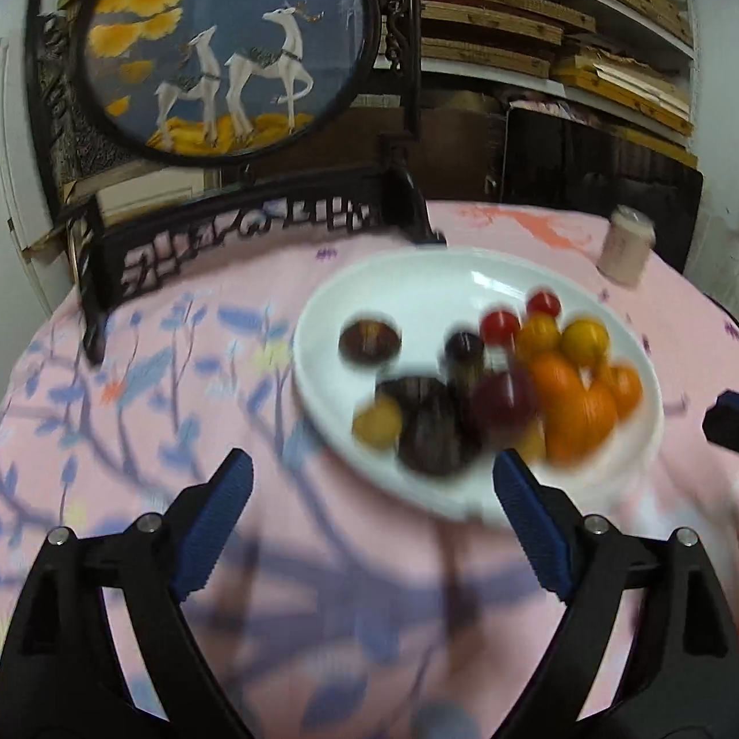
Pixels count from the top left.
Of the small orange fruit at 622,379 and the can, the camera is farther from the can.
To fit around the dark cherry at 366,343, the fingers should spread 40 millimetres.
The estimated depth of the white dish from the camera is 297 millimetres.
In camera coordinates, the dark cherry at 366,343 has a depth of 223 millimetres.
